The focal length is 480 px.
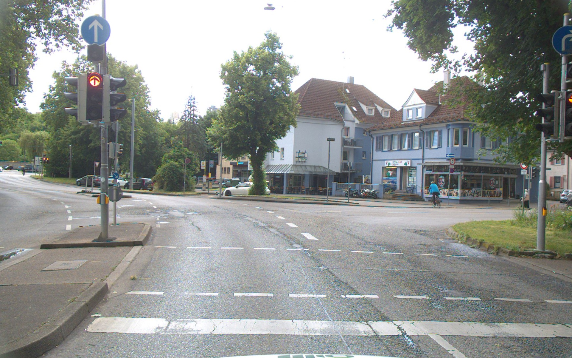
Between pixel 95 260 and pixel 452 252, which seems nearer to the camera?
pixel 95 260

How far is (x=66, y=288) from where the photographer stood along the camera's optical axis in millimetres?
5824

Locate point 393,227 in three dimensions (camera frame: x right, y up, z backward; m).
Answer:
(3.57, -1.69, -16.74)

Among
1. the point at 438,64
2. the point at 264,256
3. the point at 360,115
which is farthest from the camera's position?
the point at 360,115

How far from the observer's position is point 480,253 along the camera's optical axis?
10982 millimetres

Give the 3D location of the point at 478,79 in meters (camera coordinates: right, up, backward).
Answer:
(6.87, 3.35, -17.57)

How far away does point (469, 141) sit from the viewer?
143 ft

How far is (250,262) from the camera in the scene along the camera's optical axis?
28.2ft

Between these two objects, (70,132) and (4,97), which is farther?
(70,132)

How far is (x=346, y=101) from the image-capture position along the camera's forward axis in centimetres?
6295

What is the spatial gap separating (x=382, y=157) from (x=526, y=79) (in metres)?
40.0

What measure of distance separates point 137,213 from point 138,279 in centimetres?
1302

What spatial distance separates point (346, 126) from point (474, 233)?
4664 cm

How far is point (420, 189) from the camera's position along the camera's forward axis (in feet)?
157

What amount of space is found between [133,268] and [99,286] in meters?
1.82

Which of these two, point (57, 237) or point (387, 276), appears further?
point (57, 237)

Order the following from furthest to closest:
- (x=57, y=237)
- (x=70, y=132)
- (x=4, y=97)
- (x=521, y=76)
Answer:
(x=70, y=132)
(x=4, y=97)
(x=521, y=76)
(x=57, y=237)

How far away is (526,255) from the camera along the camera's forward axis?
409 inches

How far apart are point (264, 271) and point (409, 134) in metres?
44.0

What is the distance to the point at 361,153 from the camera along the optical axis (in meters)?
61.3

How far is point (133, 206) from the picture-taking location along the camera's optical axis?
77.8 ft

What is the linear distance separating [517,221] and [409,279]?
14.8 metres

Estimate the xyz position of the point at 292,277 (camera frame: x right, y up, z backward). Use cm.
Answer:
(2, -151, -760)
